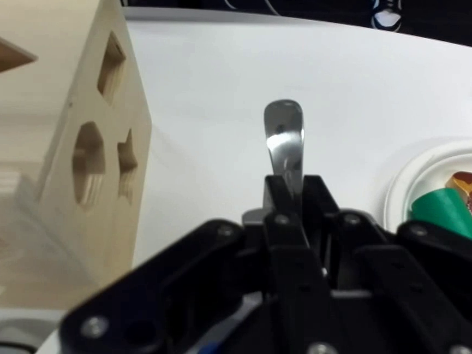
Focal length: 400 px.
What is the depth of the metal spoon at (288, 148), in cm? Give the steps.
Actual size ≈ 1.6 cm
Edge pixels: (267, 148), (303, 148)
Size in pixels = 303 - 267 = 36 px
Distance = focal length * actual size / size in pixels = 400 * 1.6 / 36 = 17.8 cm
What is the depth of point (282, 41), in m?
0.36
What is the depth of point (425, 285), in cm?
9.1
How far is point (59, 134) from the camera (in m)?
0.14
